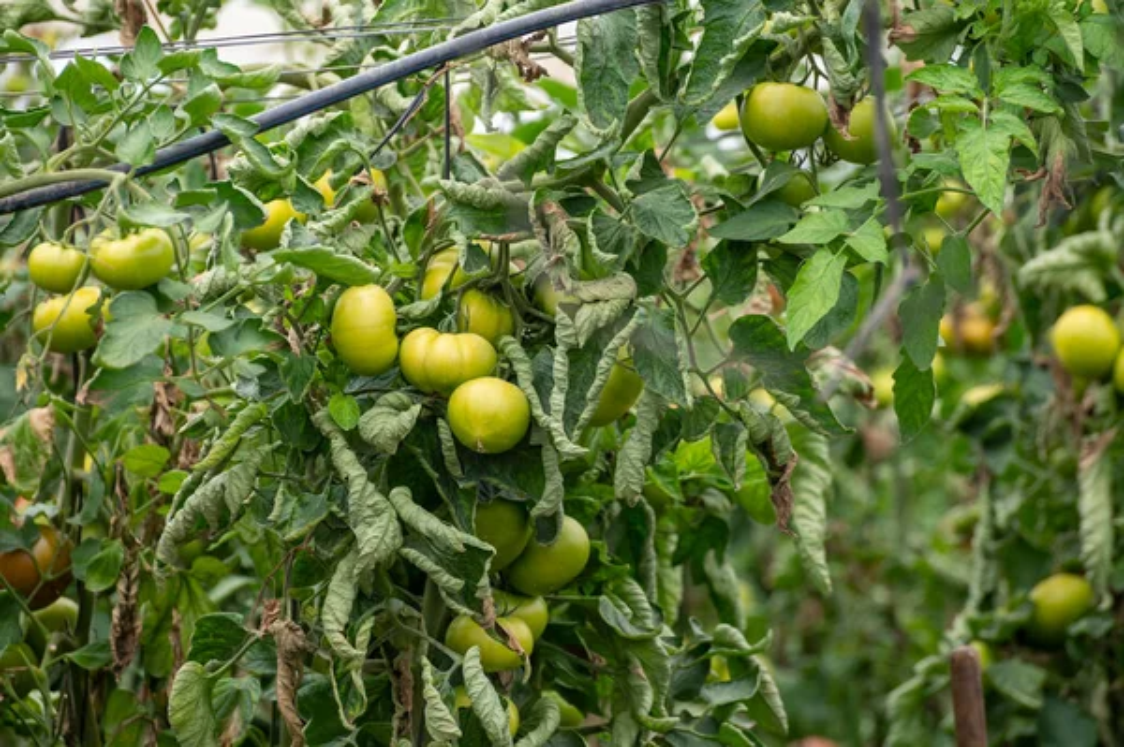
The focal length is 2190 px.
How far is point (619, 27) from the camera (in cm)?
165.5
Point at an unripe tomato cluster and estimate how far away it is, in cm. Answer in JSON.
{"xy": [523, 579], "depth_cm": 173.6}
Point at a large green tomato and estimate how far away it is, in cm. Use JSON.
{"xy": [444, 360], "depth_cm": 160.3}
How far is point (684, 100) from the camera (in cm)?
165.3
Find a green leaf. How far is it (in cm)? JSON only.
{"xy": [812, 506], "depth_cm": 201.9}
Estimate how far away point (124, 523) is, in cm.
194.7
